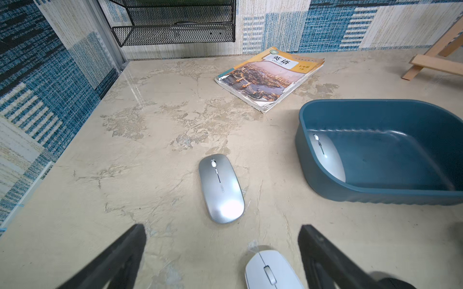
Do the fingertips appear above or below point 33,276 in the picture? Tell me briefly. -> The fingertips appear above point 33,276 in the picture.
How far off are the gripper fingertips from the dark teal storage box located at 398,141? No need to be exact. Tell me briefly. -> The dark teal storage box is 381 millimeters away.
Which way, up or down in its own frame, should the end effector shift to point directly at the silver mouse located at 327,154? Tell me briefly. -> Move the gripper down.
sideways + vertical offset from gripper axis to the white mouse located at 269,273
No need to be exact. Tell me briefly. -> The gripper should go 50 millimeters right and 116 millimeters down.
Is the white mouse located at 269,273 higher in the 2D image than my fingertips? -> No.
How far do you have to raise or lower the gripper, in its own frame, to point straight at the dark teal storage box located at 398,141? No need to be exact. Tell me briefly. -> Move the gripper 48 millimeters down.
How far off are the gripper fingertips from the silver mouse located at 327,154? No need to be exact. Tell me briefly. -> The silver mouse located at 327,154 is 234 millimeters away.
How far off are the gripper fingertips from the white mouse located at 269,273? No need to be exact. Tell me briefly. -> The white mouse located at 269,273 is 131 millimeters away.
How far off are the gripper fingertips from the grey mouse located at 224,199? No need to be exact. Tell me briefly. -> The grey mouse located at 224,199 is 139 millimeters away.
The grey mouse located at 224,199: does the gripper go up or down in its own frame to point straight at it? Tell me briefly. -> It's down in the gripper's frame.
